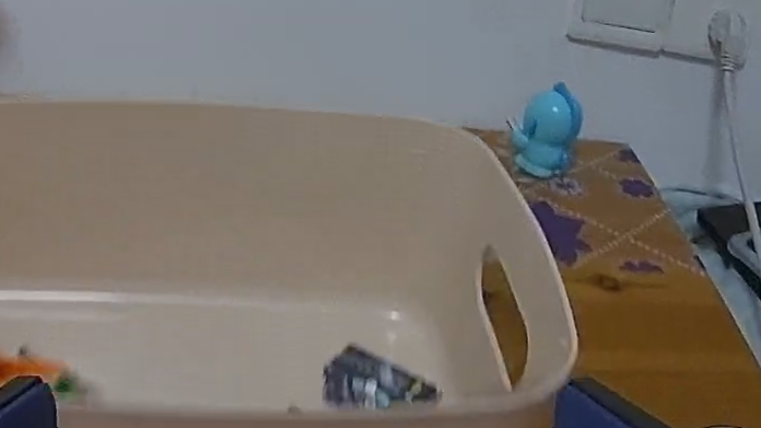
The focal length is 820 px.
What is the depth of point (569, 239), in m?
0.536
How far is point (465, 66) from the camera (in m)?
0.650
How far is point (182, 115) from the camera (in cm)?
39.2
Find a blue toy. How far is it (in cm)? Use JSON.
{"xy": [549, 127], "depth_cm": 58.7}
